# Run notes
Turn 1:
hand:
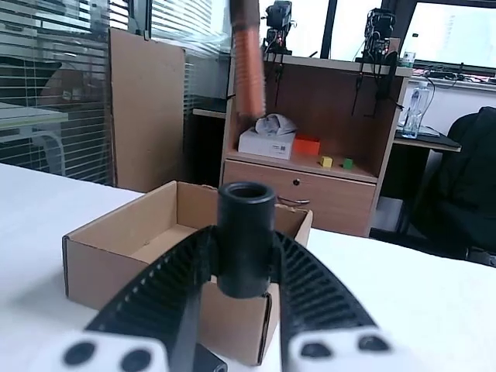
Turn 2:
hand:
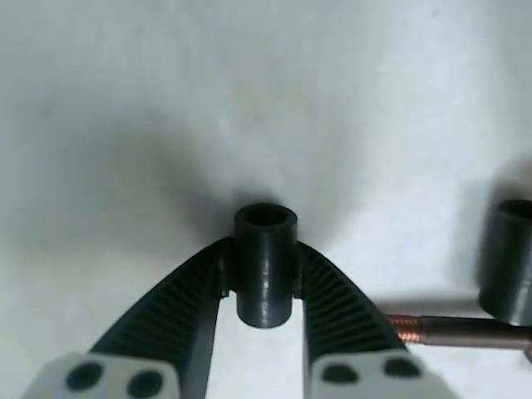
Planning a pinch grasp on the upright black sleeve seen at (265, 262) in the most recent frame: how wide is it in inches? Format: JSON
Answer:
{"answer_in": 0.8}
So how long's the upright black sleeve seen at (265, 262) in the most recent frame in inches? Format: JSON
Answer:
{"answer_in": 1.7}
